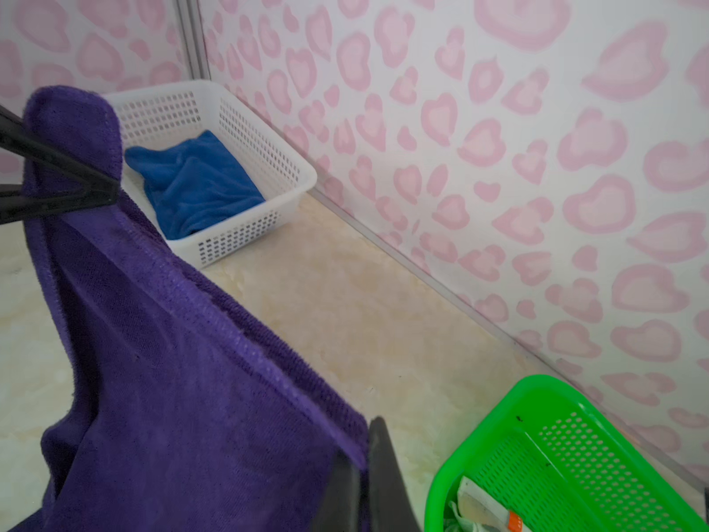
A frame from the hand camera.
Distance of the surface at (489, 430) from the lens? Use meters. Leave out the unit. 0.318
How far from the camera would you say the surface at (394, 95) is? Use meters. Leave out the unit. 0.445
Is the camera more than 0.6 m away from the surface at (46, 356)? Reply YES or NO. NO
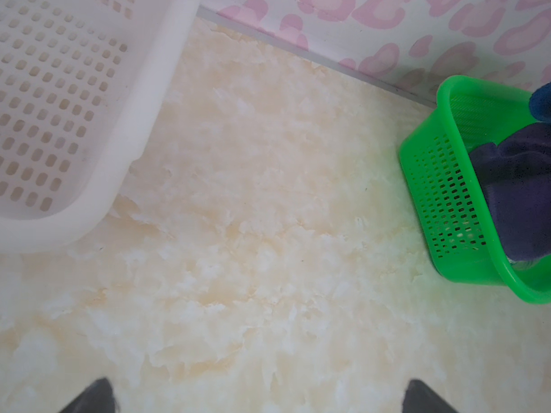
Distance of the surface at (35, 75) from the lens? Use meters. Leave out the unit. 0.236
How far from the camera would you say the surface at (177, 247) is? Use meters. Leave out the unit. 0.255
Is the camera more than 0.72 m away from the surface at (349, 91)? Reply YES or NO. NO
